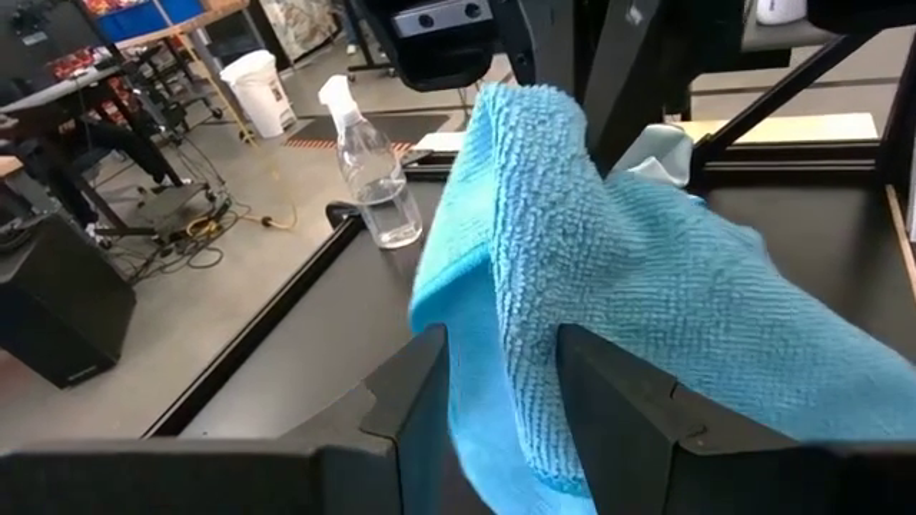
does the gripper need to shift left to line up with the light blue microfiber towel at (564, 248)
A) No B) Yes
A)

